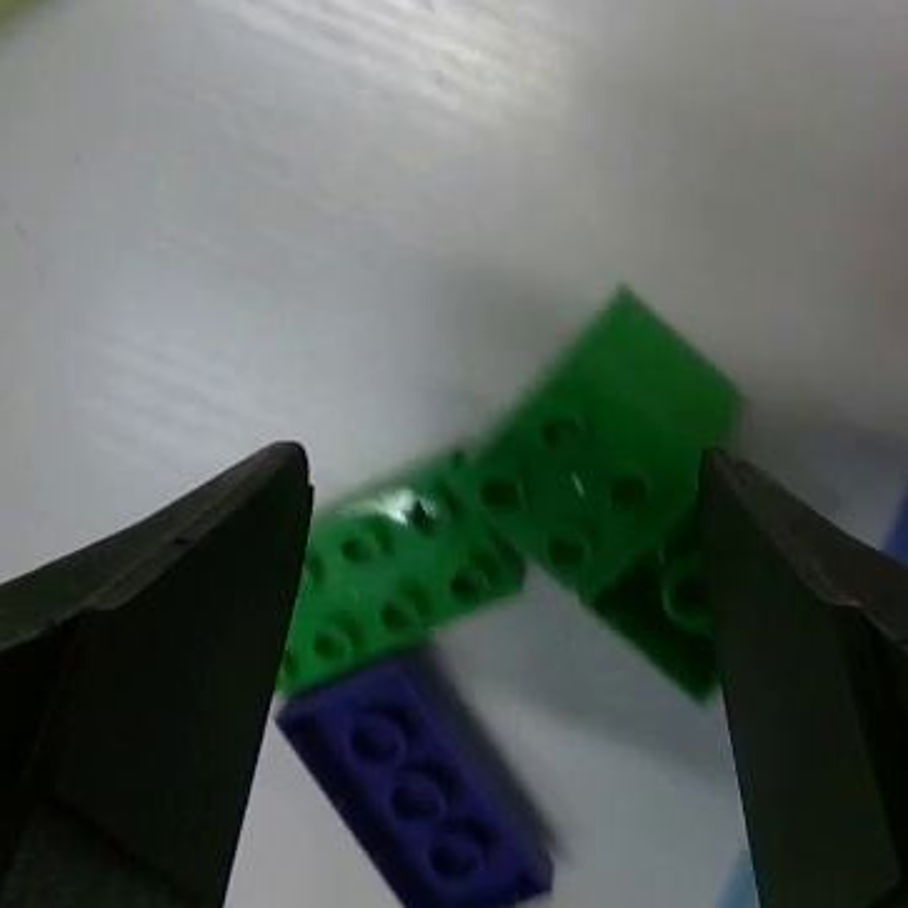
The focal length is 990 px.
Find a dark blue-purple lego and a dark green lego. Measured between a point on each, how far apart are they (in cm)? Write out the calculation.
Dark blue-purple lego: pixel (456, 849), depth ≈ 21.3 cm
Dark green lego: pixel (401, 561), depth ≈ 19.5 cm
Offset across the image ≈ 6.7 cm
Depth offset = 21.3 - 19.5 = 1.8 cm
Distance = sqrt(offset across the image^2 + depth offset^2) = sqrt(6.7^2 + 1.8^2) = 6.9 cm
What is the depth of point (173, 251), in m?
0.194
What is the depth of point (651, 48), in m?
0.177
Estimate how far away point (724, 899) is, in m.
0.218
